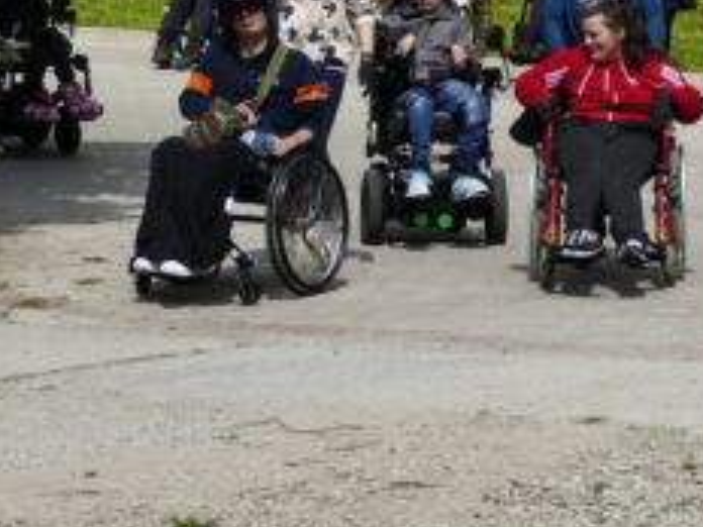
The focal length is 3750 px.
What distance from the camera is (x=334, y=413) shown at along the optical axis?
13.1 m

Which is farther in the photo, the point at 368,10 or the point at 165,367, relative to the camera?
the point at 368,10

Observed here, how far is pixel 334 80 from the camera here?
1722 cm

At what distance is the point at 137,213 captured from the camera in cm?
1993

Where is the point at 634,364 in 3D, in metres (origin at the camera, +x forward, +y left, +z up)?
(14.34, -1.08, -0.39)

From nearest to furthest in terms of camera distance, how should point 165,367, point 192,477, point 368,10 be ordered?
point 192,477
point 165,367
point 368,10

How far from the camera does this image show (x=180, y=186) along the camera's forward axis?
53.6ft

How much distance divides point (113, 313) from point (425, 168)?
2.42 m

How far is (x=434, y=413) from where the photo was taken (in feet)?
43.0

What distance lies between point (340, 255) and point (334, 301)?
370 mm

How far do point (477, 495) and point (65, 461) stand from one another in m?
1.57

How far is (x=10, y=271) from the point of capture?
698 inches

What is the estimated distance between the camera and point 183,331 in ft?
51.4

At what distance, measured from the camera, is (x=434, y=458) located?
1203 centimetres

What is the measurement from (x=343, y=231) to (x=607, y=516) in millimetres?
6068

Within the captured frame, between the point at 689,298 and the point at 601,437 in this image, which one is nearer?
the point at 601,437

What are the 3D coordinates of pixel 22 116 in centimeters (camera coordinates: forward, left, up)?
(2228, 196, 87)

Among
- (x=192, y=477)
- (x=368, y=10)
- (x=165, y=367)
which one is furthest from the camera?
(x=368, y=10)

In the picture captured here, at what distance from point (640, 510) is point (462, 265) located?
675 centimetres

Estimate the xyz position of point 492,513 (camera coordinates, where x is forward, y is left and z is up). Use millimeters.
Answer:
(11027, -413, -733)

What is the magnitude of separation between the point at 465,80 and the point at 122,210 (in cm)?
262

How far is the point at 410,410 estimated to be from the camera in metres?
13.2
